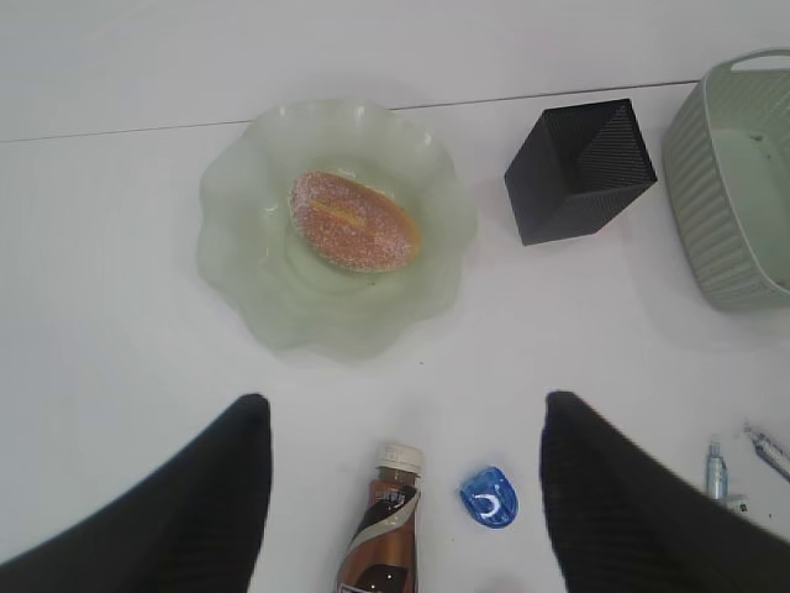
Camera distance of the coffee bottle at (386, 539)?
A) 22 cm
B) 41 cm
B)
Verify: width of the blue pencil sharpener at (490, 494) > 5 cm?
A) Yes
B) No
B)
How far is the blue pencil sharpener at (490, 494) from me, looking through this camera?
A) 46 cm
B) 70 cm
A)
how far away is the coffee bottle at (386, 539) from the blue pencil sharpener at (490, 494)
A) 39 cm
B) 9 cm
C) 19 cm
B)
